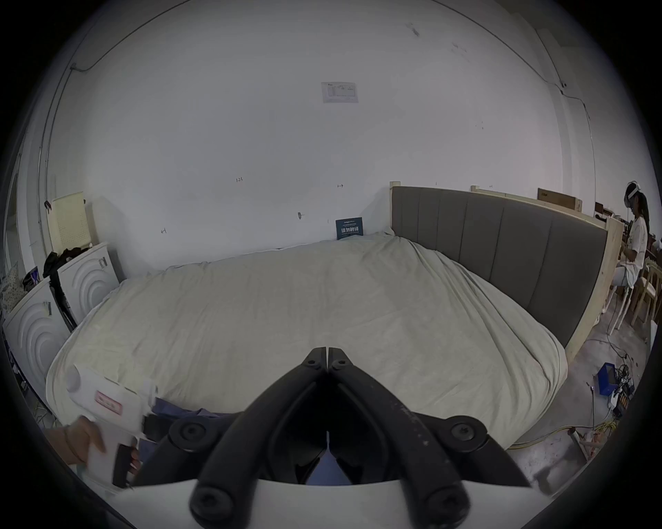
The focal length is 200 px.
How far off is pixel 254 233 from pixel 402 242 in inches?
34.45

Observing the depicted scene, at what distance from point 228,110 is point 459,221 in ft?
4.454

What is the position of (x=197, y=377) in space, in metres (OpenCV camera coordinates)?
(-0.308, 0.258, 0.330)

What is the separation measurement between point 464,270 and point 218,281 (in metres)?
0.992

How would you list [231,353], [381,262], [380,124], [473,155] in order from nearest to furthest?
1. [231,353]
2. [381,262]
3. [380,124]
4. [473,155]

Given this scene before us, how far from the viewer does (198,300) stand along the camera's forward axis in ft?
2.112

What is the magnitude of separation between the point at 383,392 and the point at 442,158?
5.281ft

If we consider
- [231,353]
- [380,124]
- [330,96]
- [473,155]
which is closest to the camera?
[231,353]

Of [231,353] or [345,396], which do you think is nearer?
[345,396]

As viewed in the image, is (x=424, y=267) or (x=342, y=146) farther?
(x=342, y=146)

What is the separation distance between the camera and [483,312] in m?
0.405

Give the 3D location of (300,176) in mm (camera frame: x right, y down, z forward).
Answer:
(-187, -529, 1087)

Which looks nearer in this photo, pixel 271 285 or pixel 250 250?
pixel 271 285

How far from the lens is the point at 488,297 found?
435 mm

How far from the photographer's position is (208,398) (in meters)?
0.288

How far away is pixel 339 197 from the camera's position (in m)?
1.176

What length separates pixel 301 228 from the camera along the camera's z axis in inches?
47.47

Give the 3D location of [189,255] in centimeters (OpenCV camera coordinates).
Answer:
(-97.1, -6.7, 111.3)

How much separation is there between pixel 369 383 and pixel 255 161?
1.233 meters

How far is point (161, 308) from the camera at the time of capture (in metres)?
0.581

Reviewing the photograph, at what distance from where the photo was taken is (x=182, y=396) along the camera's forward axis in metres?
0.277

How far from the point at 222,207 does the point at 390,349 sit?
1178 mm

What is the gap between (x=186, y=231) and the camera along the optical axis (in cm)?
105.4
